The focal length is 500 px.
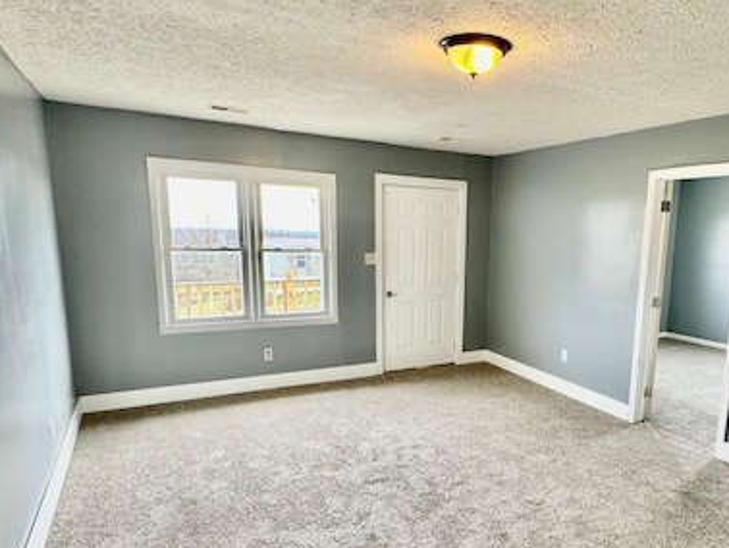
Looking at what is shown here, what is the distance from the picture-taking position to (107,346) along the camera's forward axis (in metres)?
4.44

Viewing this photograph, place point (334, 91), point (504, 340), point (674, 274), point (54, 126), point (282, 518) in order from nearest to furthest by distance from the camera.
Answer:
point (282, 518)
point (334, 91)
point (54, 126)
point (504, 340)
point (674, 274)

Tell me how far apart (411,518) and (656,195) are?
3.04 metres

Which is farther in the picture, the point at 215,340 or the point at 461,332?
the point at 461,332

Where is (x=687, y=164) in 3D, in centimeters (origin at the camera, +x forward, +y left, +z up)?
(344, -240, 80)

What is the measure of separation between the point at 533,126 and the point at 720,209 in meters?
4.37

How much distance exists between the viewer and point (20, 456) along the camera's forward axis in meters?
2.47

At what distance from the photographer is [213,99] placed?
3.80 m

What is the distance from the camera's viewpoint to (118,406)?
4.50 m

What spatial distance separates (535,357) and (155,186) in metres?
3.87

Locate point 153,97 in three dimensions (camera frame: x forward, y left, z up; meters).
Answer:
(3.86, 1.39, 1.18)

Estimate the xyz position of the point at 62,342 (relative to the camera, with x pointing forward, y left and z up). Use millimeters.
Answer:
(3933, 2098, -525)

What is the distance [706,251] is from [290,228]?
19.1 ft

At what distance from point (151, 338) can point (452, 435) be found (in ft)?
8.82

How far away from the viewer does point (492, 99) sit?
322 centimetres

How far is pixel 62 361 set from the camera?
3.83m

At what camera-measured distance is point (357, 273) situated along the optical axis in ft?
17.0

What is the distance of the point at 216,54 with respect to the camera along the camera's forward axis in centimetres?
280

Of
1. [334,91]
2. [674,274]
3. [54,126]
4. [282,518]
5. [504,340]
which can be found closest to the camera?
[282,518]

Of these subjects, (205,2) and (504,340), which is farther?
(504,340)

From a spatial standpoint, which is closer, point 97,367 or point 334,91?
point 334,91

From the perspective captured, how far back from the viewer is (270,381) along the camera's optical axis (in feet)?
16.3

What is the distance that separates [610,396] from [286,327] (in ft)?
10.1
